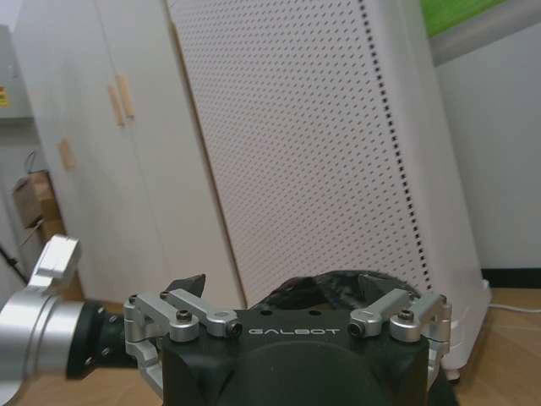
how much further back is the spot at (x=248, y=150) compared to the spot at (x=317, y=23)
19.2cm
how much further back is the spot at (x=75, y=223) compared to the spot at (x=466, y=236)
117.4cm
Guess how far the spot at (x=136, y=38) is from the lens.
109.2cm
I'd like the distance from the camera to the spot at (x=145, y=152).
121.1cm
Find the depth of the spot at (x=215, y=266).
108.5cm
